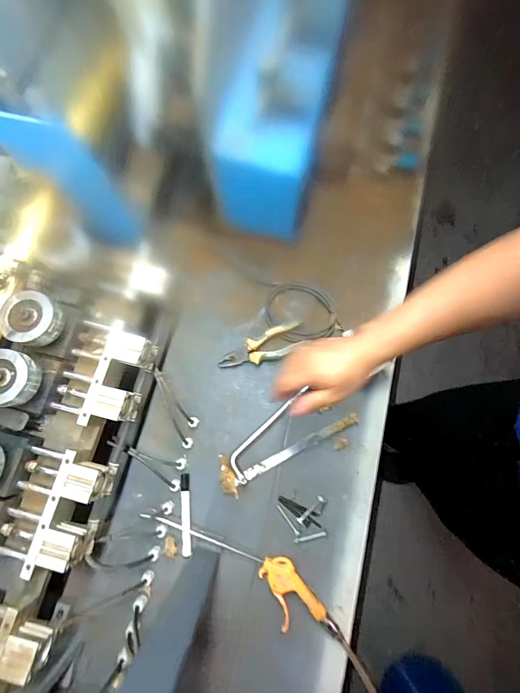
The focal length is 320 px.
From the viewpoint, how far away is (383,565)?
114.1 centimetres

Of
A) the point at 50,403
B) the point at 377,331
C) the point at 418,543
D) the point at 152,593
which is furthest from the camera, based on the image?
the point at 418,543

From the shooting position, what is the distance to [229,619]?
1.905ft

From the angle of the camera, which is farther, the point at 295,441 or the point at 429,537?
the point at 429,537

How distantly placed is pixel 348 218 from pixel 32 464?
2.772ft

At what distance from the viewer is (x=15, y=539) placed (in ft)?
1.539

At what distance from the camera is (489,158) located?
971 mm

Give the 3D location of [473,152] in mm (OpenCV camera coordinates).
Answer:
(634, -575, 950)

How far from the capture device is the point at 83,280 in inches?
21.65

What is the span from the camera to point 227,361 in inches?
26.35

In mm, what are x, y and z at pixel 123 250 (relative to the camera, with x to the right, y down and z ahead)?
(-239, -169, 576)

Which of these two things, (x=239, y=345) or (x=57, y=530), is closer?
(x=57, y=530)

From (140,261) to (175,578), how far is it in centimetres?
56.2

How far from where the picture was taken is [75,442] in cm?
52.5

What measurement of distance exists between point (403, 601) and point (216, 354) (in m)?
1.088

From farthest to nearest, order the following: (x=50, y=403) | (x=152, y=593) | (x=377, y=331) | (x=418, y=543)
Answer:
(x=418, y=543), (x=152, y=593), (x=50, y=403), (x=377, y=331)

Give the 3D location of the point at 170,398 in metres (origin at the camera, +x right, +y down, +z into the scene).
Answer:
(-0.173, 0.101, 0.632)

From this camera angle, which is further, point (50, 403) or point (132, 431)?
point (132, 431)

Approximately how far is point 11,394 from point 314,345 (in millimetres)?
410

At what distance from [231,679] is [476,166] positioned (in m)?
1.395

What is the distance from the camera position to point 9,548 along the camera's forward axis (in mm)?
462

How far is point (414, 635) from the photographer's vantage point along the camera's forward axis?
101.1 centimetres

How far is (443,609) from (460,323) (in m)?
1.176
